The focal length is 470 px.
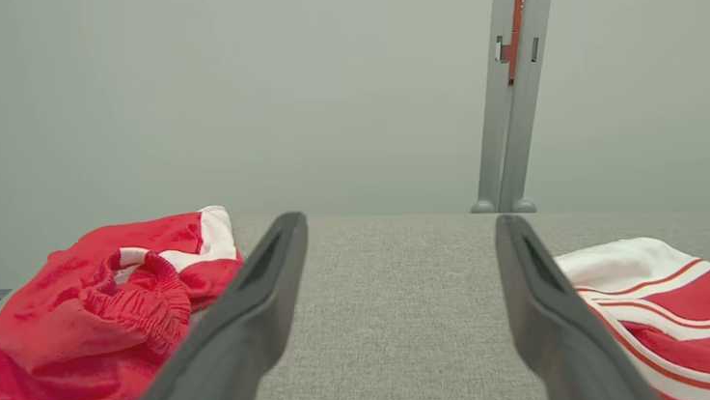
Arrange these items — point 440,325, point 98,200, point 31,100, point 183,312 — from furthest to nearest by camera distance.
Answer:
1. point 98,200
2. point 31,100
3. point 440,325
4. point 183,312

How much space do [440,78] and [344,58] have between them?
0.142m

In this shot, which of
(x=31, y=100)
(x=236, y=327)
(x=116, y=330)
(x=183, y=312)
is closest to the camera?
(x=236, y=327)

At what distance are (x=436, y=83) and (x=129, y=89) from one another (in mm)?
452

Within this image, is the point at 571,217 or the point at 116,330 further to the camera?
the point at 571,217

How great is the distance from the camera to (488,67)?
67.7cm

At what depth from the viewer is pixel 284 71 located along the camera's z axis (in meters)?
0.693

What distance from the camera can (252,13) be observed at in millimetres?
662

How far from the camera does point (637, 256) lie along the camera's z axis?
32.7cm

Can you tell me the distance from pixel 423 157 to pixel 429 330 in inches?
18.50

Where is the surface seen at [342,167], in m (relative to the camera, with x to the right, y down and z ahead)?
(-0.018, -0.052, 0.752)

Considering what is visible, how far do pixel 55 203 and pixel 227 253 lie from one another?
1.863 feet

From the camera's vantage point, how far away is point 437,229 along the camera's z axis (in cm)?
43.5

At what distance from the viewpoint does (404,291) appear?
340mm

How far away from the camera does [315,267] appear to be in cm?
37.8

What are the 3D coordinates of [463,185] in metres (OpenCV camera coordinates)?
(0.177, -0.025, 0.758)

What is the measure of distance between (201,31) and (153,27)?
0.065m

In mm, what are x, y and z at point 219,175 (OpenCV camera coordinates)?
(-215, -39, 766)

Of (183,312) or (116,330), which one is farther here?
(183,312)

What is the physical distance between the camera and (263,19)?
2.180 ft

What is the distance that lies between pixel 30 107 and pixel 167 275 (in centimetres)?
56.9

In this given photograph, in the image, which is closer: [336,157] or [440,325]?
[440,325]

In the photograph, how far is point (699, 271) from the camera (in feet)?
1.045
